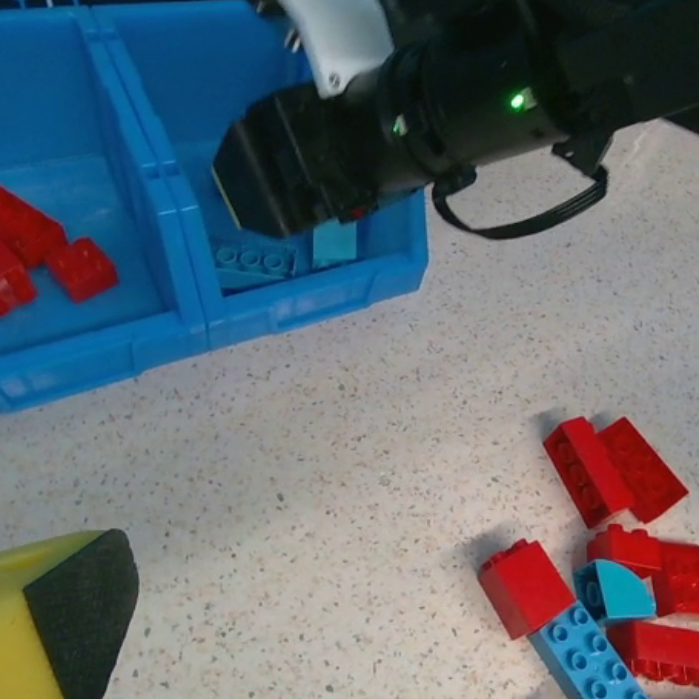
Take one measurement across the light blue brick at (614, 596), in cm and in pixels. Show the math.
Physical size ≈ 3.1 cm
Endpoints: (610, 561), (618, 620)
Size in the image = √((618 − 610)² + (620 − 561)²) = 60 px
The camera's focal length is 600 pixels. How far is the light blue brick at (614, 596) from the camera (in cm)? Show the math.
Depth = focal length × physical size / size in the image = 600 × 3.1 / 60 = 31.0 cm
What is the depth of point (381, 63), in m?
0.269
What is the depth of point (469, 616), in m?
0.338
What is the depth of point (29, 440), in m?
0.342
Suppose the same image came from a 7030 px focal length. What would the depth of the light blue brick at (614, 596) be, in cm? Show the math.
Depth = focal length × physical size / size in the image = 7030 × 3.1 / 60 = 363.2 cm
